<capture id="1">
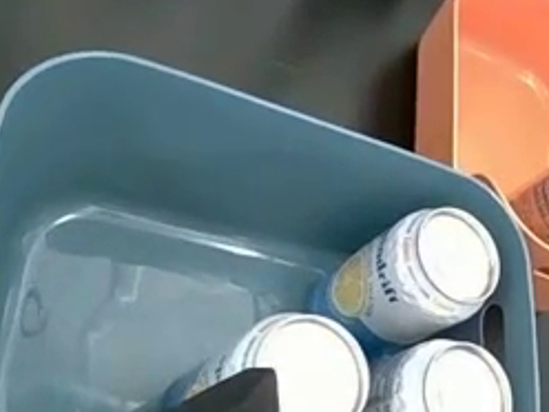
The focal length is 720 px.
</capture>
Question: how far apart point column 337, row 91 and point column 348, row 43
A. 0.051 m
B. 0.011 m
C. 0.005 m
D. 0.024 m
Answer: A.

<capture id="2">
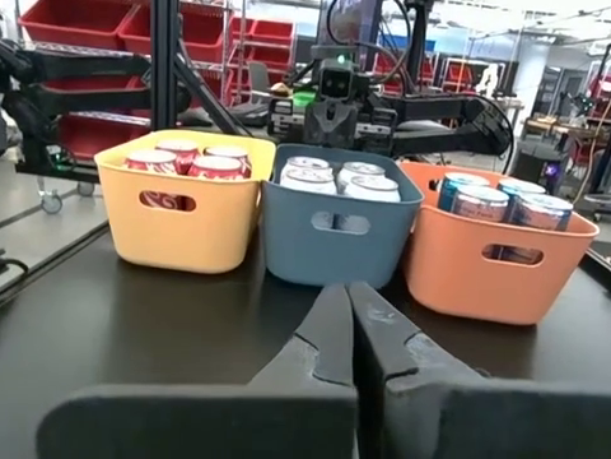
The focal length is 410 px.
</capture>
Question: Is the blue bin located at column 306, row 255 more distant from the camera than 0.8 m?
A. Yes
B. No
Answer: B.

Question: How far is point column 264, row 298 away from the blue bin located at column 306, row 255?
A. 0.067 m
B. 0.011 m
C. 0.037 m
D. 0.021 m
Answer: A.

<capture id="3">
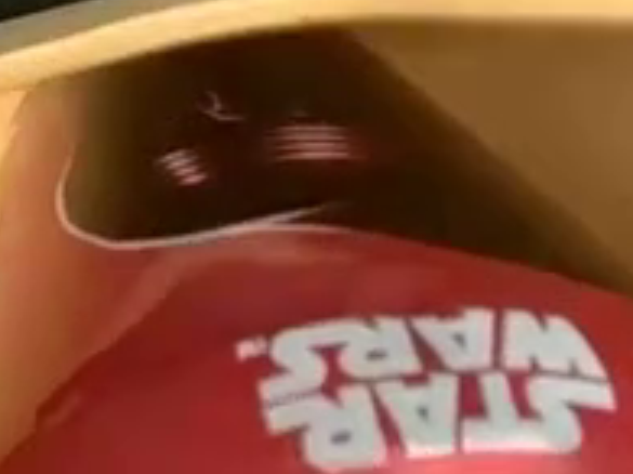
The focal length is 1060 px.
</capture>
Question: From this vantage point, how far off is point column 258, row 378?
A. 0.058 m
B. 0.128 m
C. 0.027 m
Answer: A.

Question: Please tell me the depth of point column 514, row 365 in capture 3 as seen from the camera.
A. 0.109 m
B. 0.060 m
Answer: B.

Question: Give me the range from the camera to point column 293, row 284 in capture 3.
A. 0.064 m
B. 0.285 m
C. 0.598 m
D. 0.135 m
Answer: A.

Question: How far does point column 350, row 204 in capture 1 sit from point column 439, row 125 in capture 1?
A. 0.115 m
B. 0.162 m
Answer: A.

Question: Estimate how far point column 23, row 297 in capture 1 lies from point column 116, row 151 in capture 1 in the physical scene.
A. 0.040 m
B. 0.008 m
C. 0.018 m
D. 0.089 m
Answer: D.

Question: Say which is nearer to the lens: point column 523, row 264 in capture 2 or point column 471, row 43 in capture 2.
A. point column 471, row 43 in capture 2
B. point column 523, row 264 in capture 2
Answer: B.

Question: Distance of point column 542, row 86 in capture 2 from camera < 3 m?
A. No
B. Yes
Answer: A.

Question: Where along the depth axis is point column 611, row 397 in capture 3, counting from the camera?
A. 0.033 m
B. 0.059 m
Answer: B.

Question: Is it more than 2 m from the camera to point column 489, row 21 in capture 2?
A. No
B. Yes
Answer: B.

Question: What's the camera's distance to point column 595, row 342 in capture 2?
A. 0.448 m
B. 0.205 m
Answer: A.

